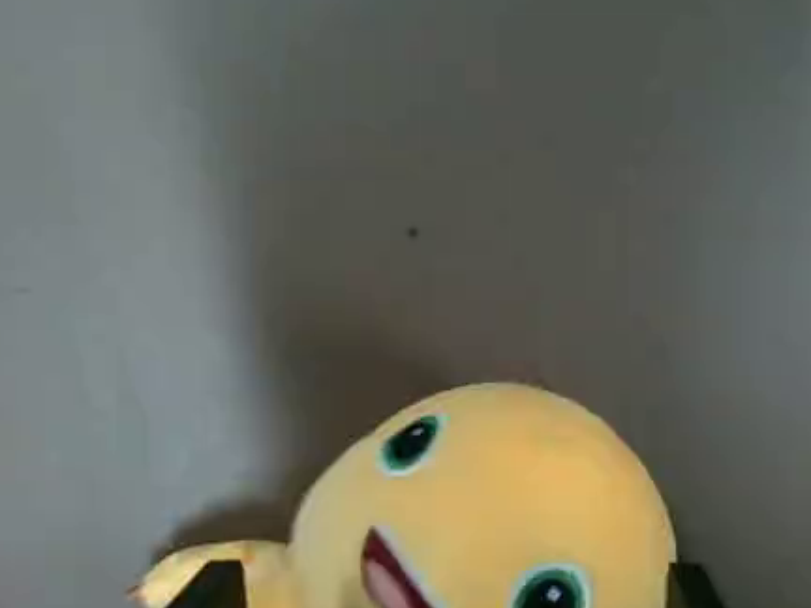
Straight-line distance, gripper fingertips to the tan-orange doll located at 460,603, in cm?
~2.7 cm

